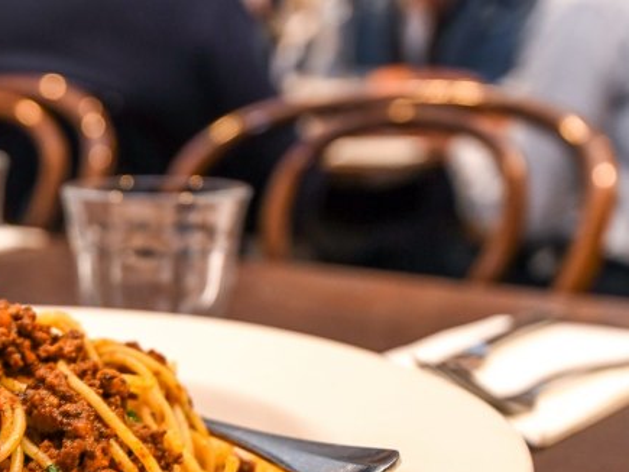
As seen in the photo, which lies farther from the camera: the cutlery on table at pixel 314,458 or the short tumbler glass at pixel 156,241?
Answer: The short tumbler glass.
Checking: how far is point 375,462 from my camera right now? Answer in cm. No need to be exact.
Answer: 56 centimetres.
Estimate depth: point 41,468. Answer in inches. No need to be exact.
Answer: 22 inches.
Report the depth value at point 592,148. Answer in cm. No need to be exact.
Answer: 110 centimetres.
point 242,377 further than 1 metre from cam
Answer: No.
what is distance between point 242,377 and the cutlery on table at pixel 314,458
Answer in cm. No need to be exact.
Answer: 12 centimetres.
